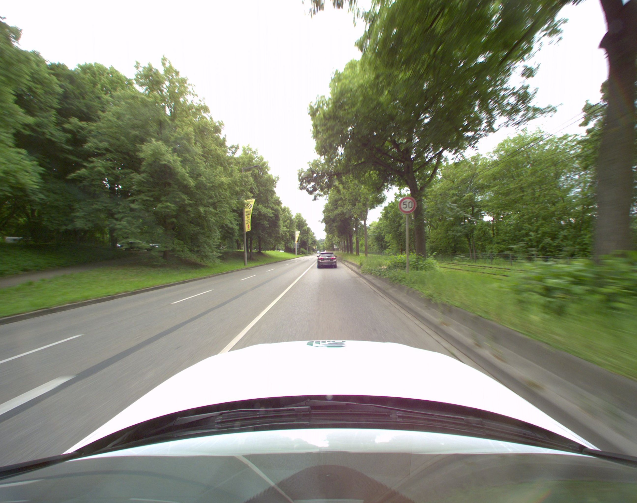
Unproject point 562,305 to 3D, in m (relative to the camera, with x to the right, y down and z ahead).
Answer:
(3.41, 0.78, 3.40)

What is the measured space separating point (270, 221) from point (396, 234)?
107ft

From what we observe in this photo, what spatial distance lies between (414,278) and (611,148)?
4.84 m

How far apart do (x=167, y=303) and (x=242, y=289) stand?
9.26 ft

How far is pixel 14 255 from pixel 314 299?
19626 mm

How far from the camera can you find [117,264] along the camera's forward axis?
1752cm

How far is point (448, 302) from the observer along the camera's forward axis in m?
4.85

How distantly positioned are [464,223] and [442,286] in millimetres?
29027

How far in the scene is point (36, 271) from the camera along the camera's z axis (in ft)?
44.9

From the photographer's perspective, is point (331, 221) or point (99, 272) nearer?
point (99, 272)

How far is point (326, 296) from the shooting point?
785 centimetres

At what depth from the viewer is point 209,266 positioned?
22.7m

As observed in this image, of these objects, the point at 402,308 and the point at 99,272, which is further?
the point at 99,272

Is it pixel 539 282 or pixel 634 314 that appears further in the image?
pixel 539 282

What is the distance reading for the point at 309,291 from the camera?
354 inches

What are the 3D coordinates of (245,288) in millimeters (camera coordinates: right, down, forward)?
(-3227, 1584, 9935)

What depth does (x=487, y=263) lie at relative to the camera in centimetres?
2405

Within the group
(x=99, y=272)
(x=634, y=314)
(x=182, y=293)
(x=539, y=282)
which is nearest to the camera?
(x=634, y=314)

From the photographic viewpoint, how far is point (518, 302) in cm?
419

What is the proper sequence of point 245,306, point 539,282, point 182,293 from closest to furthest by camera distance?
point 539,282 → point 245,306 → point 182,293

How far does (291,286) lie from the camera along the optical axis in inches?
413

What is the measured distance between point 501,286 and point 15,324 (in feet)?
36.4

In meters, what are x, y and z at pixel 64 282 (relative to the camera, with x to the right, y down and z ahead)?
(-11.27, 1.39, 10.38)
